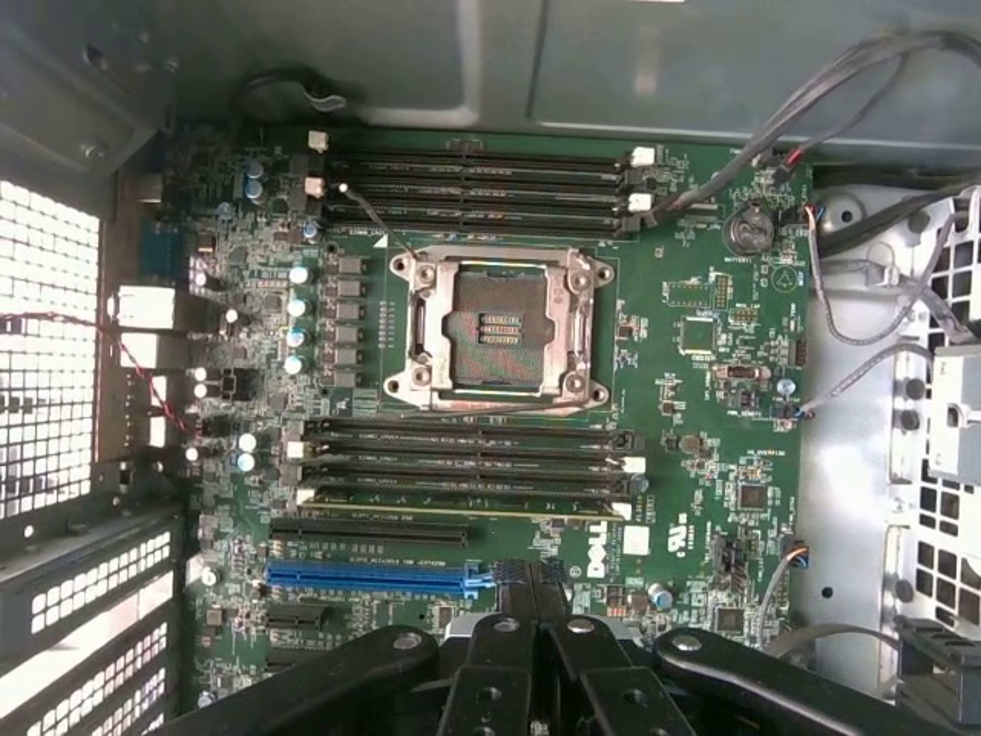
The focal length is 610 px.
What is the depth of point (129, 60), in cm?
21.2
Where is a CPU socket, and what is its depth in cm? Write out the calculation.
Position in the image: (498, 325)
Opposite edges: (407, 326), (591, 333)
Size in the image = √((591 − 407)² + (333 − 326)²) = 184 px
Real size ≈ 8.4 cm
Depth = focal length × real size ÷ size in the image = 610 × 8.4 ÷ 184 = 27.8 cm
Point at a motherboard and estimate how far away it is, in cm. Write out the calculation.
Position in the image: (465, 368)
Opposite edges: (191, 415), (798, 424)
Size in the image = √((798 − 191)² + (424 − 415)²) = 607 px
Real size ≈ 28.5 cm
Depth = focal length × real size ÷ size in the image = 610 × 28.5 ÷ 607 = 28.6 cm
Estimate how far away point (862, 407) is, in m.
0.30
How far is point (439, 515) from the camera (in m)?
0.28
